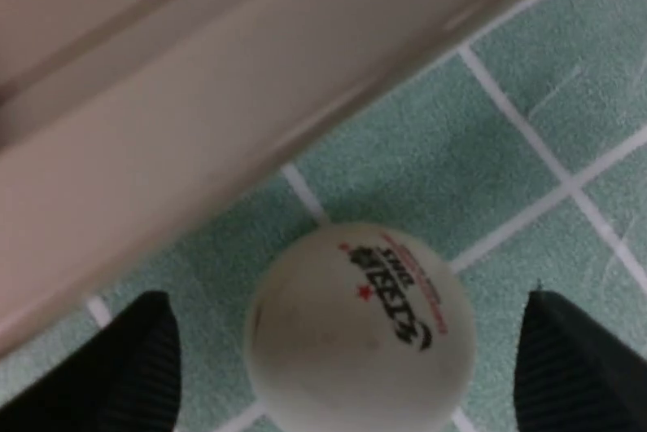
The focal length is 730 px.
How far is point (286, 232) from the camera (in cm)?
15.1
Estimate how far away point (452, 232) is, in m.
0.153
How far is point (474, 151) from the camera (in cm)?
15.9
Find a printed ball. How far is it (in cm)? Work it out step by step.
Position in the image: (362, 335)
Opposite edges: (243, 331), (475, 331)
Size in pixels = 475 - 243 = 232 px
True size ~ 3.8 cm
Depth = focal length * true size / size in pixels = 730 * 3.8 / 232 = 12.0 cm
